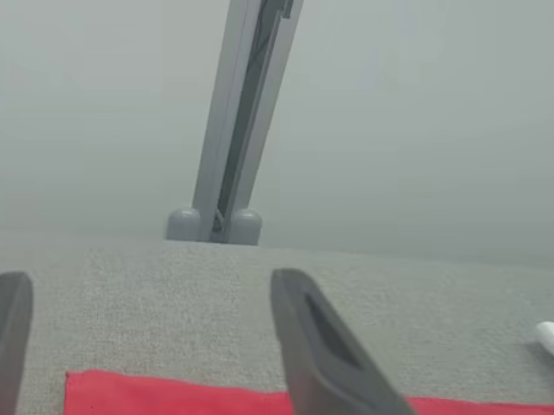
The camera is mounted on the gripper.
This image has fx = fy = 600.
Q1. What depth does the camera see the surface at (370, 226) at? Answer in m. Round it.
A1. 0.79

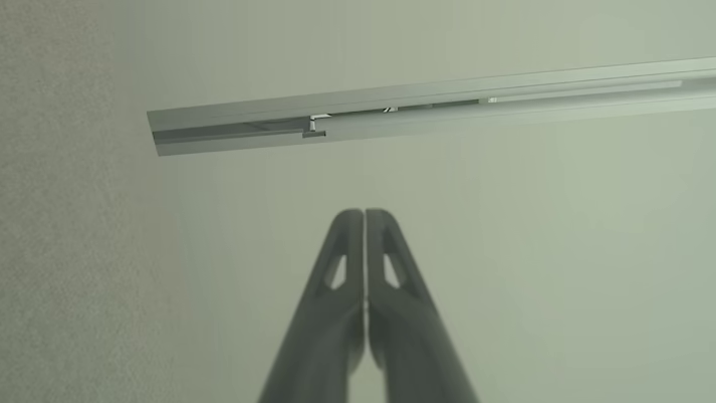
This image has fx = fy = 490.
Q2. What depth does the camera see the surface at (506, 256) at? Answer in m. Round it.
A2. 0.62

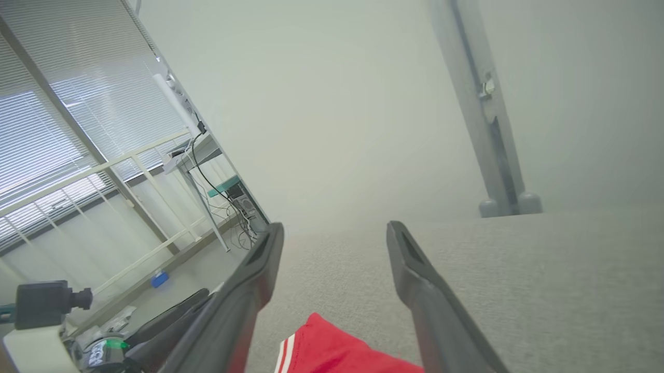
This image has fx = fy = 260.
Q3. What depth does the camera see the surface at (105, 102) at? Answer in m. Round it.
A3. 2.13

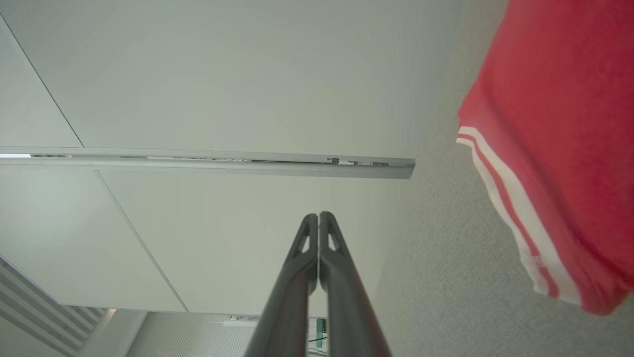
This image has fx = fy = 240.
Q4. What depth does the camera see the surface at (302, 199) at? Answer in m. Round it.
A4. 0.81

